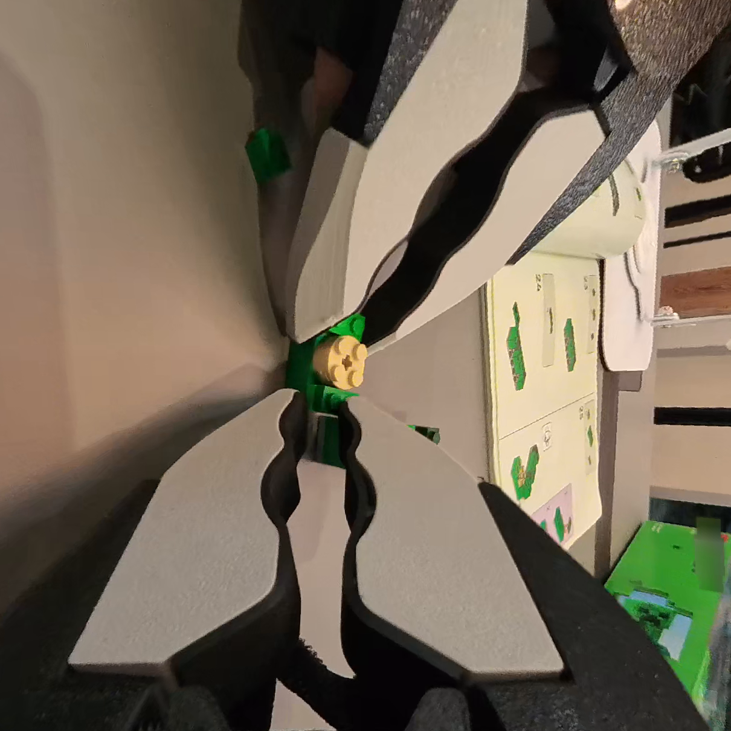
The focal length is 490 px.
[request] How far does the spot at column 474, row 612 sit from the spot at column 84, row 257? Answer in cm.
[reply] 11 cm
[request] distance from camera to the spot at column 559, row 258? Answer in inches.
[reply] 13 in
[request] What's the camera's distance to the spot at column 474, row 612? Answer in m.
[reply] 0.07 m
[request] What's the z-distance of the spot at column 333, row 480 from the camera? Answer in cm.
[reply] 17 cm
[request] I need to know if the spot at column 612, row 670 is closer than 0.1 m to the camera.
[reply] yes
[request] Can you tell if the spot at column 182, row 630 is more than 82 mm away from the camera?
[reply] no
